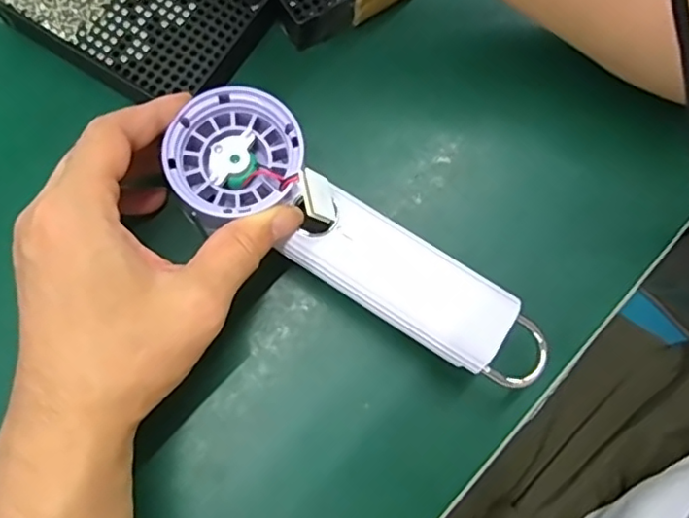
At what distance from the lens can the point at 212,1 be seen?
13.03 inches

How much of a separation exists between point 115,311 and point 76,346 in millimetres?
20

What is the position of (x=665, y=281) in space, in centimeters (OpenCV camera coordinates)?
(54.7, 3.8, 109.6)

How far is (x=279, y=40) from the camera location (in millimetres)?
339

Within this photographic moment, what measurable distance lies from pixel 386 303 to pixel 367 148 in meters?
0.10

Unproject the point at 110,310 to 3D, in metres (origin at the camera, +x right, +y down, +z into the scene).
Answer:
(-0.083, 0.018, 0.206)

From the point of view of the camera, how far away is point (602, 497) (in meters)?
0.42

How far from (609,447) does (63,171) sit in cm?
39.1

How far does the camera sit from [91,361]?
20.8 cm

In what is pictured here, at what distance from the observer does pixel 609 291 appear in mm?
323

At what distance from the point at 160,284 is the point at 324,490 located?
0.457ft

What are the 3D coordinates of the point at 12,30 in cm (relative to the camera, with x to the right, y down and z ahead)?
(-19.5, -13.4, 33.0)

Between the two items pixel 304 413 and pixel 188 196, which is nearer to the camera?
pixel 188 196

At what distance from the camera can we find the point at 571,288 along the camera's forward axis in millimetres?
322

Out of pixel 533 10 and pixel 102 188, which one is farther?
pixel 533 10

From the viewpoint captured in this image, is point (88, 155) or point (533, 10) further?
point (533, 10)

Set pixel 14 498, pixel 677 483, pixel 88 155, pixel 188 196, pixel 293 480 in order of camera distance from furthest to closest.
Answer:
1. pixel 677 483
2. pixel 293 480
3. pixel 188 196
4. pixel 88 155
5. pixel 14 498

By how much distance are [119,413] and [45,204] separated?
3.22 inches

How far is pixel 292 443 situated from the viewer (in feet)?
0.96

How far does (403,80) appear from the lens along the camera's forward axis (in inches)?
13.62

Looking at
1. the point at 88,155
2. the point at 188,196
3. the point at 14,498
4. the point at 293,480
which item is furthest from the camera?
the point at 293,480

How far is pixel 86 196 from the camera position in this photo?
0.21 m

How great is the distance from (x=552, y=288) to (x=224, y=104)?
0.624 ft
